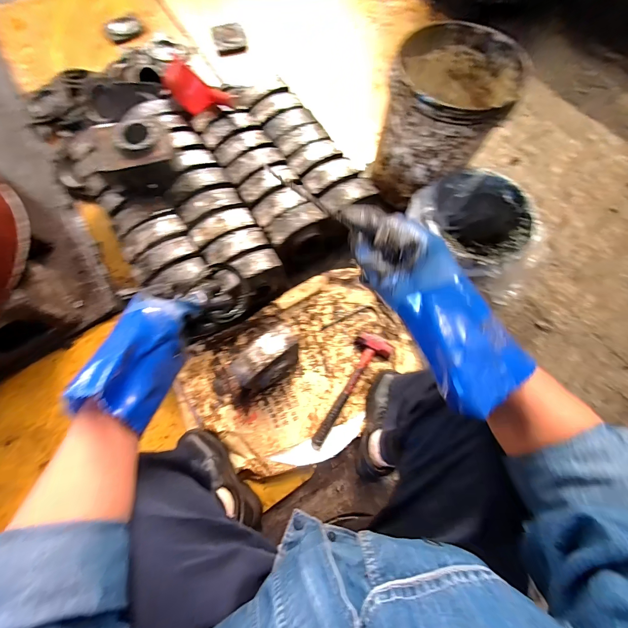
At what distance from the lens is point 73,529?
232 mm

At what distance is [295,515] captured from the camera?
427 mm

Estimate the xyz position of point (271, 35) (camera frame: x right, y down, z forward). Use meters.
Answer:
(-0.165, -1.086, 1.134)

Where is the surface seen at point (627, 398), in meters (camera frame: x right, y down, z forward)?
(0.775, 0.210, 0.718)

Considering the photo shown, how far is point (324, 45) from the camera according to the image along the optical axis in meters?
1.186

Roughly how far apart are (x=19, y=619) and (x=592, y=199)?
1.394 meters

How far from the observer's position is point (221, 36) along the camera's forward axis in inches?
43.34

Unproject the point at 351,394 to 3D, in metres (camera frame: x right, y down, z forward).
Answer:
(0.101, 0.216, 0.778)

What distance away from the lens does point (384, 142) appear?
801mm

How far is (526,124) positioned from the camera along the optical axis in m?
0.969

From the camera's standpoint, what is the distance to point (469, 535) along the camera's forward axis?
33.2cm

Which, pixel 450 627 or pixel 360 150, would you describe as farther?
pixel 360 150

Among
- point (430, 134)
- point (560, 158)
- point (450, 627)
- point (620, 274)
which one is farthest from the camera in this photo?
point (560, 158)

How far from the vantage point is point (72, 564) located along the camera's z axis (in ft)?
0.723

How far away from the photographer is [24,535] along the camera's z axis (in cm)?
21.8

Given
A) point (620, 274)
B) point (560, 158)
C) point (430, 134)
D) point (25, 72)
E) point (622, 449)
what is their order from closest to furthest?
point (622, 449)
point (430, 134)
point (620, 274)
point (560, 158)
point (25, 72)

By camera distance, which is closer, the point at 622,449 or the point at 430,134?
the point at 622,449

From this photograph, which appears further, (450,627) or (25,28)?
(25,28)

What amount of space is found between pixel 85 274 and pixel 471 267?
1.043 meters

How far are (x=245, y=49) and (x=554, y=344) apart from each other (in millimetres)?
1465

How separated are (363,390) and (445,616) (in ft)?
1.917

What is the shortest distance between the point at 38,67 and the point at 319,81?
3.405 feet

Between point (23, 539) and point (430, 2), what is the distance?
5.918ft
